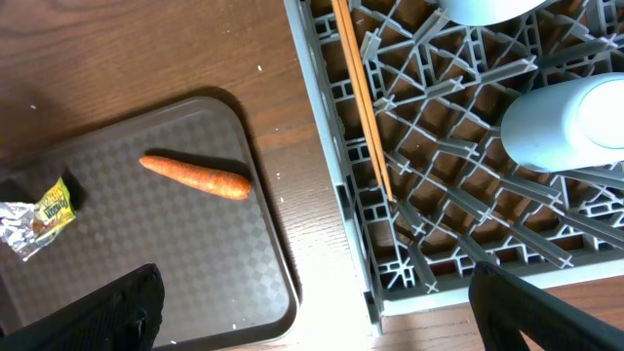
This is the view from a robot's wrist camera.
Question: How far do I need to slide sideways to line up with the carrot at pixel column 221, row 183?
[A] 9.8 cm right
[B] 9.8 cm left
Answer: B

